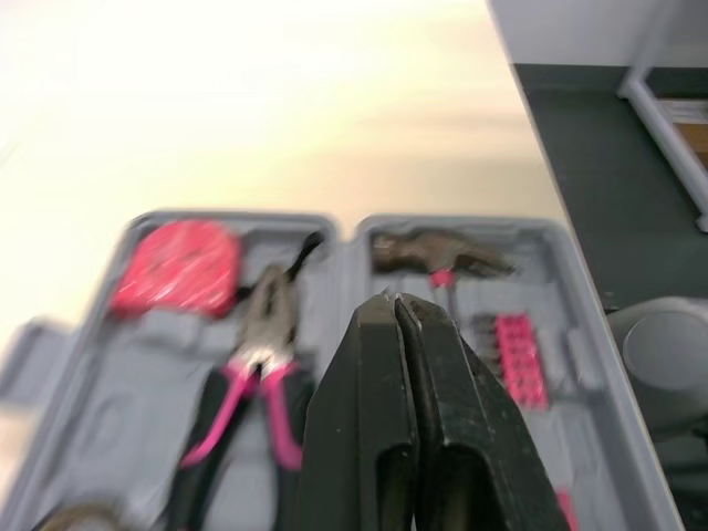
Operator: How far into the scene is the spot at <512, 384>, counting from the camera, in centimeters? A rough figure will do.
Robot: 19cm
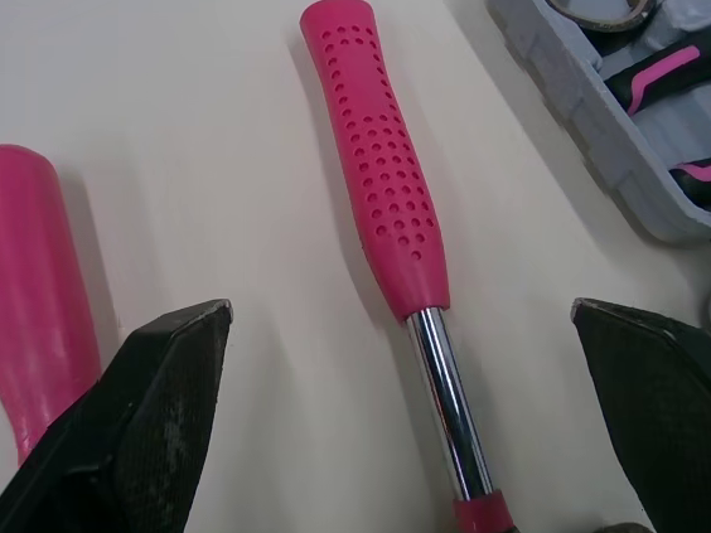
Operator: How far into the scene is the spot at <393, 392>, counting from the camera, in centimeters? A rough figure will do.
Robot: 13cm
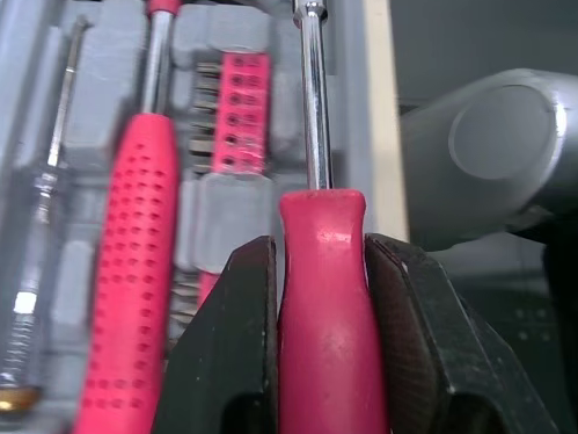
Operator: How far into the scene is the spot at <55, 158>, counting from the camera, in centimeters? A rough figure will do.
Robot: 14cm
